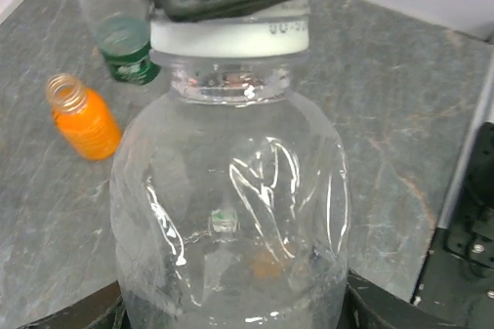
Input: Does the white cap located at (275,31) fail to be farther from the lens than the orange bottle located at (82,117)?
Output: yes
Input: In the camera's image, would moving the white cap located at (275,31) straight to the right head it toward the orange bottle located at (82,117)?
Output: no
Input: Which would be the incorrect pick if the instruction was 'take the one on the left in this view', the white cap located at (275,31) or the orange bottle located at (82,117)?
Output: the white cap
